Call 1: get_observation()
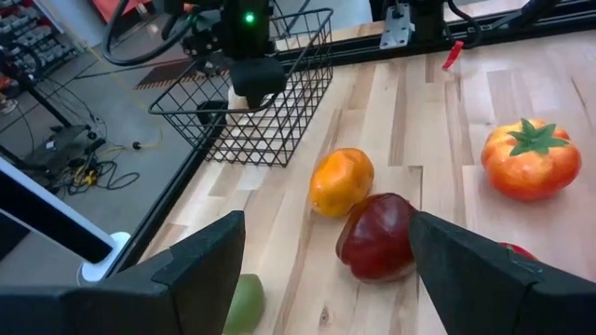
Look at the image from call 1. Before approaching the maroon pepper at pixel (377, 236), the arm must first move 0.055 metres to the right and 0.085 metres down.
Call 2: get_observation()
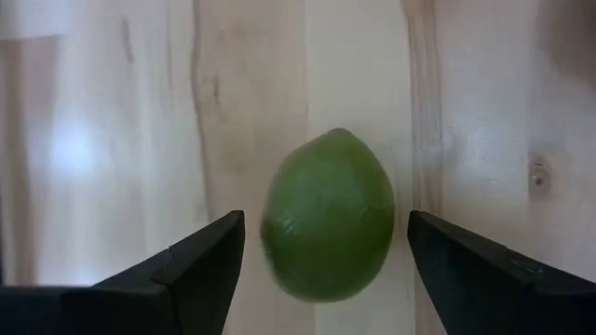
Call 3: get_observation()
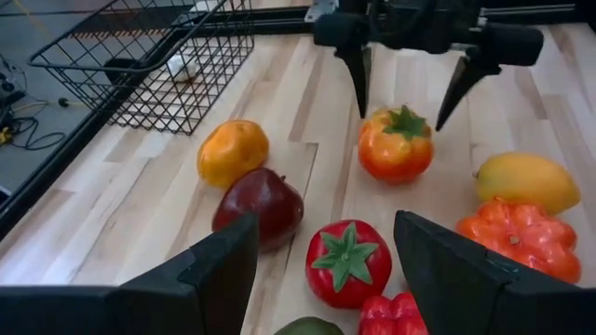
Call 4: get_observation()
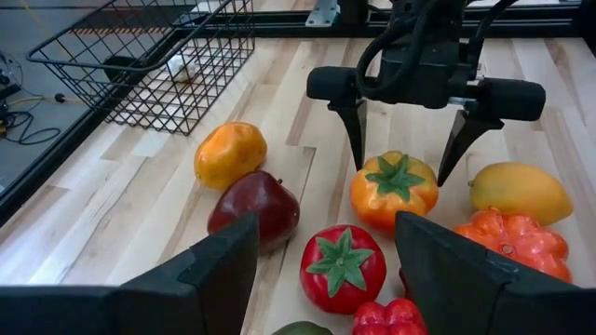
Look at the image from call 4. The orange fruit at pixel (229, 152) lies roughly 0.232 metres from the fingertips.
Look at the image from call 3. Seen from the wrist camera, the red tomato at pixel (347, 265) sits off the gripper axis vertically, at 0.084 metres down.
